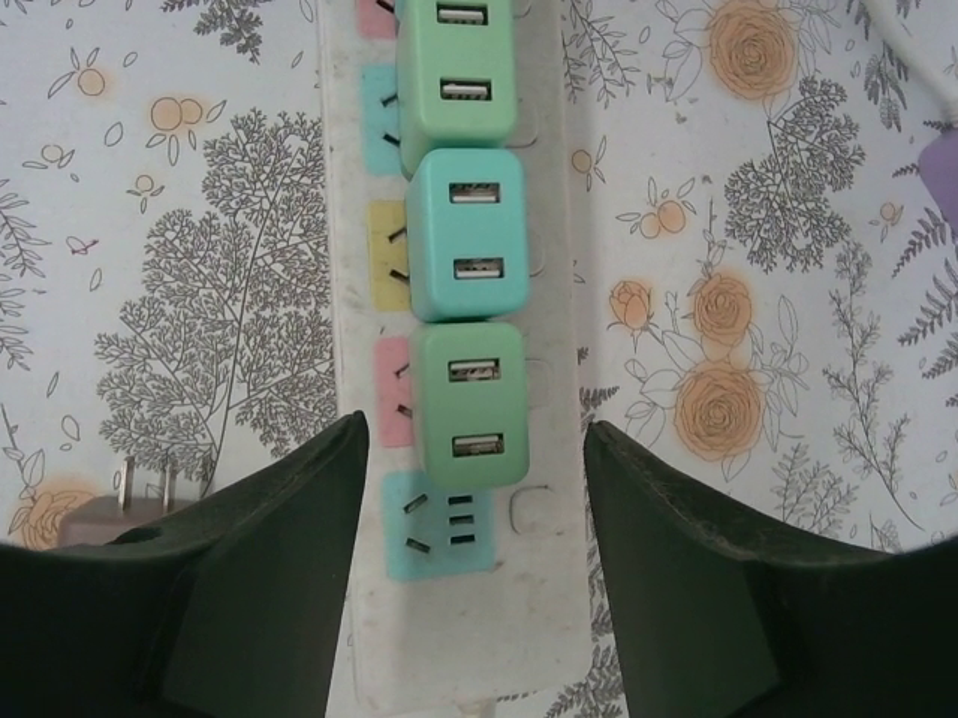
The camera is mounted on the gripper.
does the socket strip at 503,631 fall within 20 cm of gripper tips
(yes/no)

Yes

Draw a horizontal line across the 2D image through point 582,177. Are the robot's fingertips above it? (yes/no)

No

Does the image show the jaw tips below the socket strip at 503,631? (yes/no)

No

